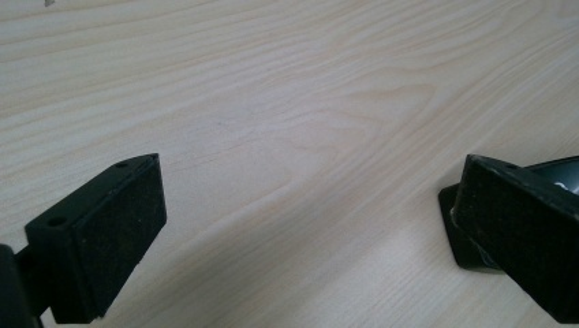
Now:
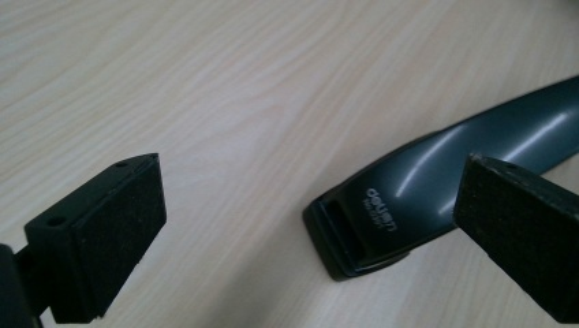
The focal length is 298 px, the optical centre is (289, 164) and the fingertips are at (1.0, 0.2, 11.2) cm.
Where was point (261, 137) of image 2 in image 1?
[411, 108]
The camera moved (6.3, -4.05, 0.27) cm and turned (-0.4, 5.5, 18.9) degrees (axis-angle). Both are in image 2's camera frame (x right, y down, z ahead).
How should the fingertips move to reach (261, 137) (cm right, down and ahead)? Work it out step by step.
Match in image 1: (411, 108)
Lens distortion: small
Without the rotation = (411, 108) rotated by (0.4, -5.5, -18.9) degrees = (355, 77)
Shift in x = 355 − 261 = 94 px
Pixels from centre = 355 − 289 = 66 px
Depth = (focal length × move right − pixels from centre × move ahead) ÷ shift = (298 × 6.3 − 66 × 0.27) ÷ 94 = (1877.4 − 17.82) ÷ 94 = 1859.58 ÷ 94 = 19.8 cm
Right of the camera = (x − centre x) × depth ÷ focal length = (261 − 289) × 19.8 ÷ 298 = -1.9 cm
Down from the camera = (y − centre y) × depth ÷ focal length = (137 − 164) × 19.8 ÷ 298 = -1.8 cm
From the fingertips = (right, down, depth) − fingertips = (-1.9, -1.8, 19.8) − (1.0, 0.2, 11.2) = (-2.9, -2.0, 8.6) cm
Between the fingers? no
